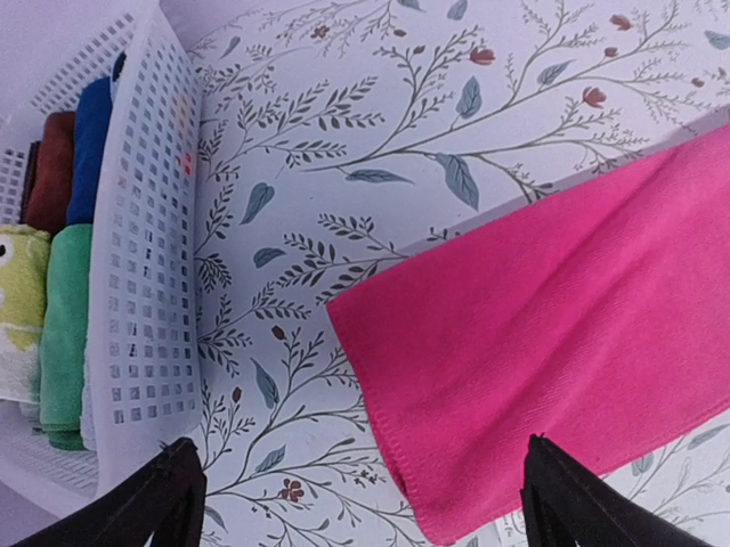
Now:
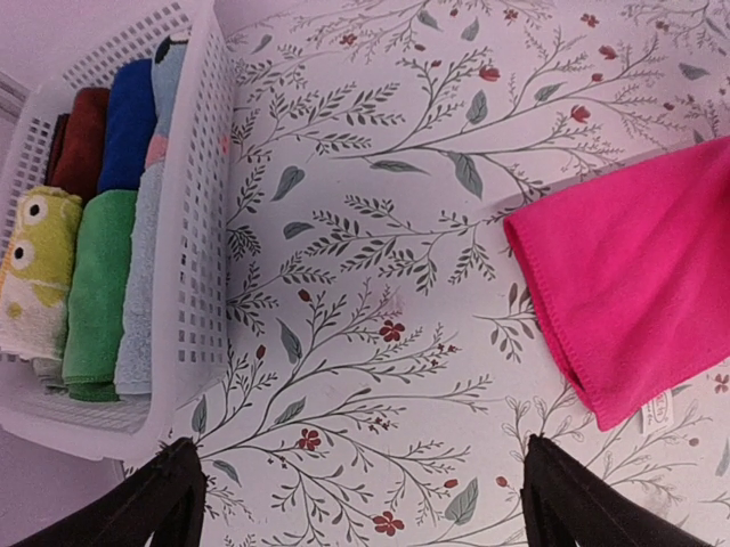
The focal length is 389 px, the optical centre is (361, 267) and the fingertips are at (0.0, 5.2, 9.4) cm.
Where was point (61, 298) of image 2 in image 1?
[34, 340]
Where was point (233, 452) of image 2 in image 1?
[216, 498]
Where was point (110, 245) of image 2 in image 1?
[72, 285]
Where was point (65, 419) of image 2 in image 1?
[39, 471]
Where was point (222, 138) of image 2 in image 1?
[185, 157]
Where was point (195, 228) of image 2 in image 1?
[148, 269]
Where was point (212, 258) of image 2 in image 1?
[175, 296]
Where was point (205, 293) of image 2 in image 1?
[166, 338]
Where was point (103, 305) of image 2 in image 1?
[70, 350]
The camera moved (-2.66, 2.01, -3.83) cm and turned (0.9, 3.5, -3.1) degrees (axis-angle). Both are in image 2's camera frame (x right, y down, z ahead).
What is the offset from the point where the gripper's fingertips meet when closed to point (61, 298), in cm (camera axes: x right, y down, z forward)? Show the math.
Same point in image 1: (34, 340)
Lens distortion: too large to triangulate
Depth ≈ 23.3 cm
Right of the camera ≈ -22.7 cm
Down from the camera ≈ 2.3 cm
Offset = (right, down, depth) − fingertips = (-22.7, 2.3, 23.3) − (0.0, 5.2, 9.4) = (-22.7, -2.9, 13.9) cm
Is that point where the fingertips would close? no
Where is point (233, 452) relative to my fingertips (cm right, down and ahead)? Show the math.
Same point in image 1: (216, 498)
Lens distortion: too large to triangulate
Depth ≈ 24.8 cm
Right of the camera ≈ -9.2 cm
Down from the camera ≈ 13.3 cm
Offset = (right, down, depth) − fingertips = (-9.2, 13.3, 24.8) − (0.0, 5.2, 9.4) = (-9.2, 8.1, 15.4) cm
Is that point where the fingertips would close? no
